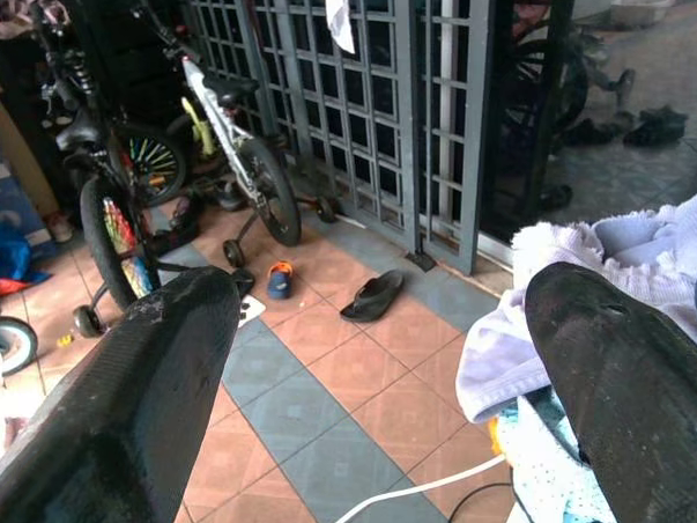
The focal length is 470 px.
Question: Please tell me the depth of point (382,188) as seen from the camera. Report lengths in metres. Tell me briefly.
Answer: The camera sees point (382,188) at a depth of 1.458 metres.

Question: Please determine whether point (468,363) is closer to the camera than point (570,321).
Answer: No

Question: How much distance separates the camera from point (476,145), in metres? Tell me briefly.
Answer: Point (476,145) sits 1.091 metres from the camera.

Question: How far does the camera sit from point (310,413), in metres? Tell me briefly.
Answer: The camera depth at point (310,413) is 1.045 metres.

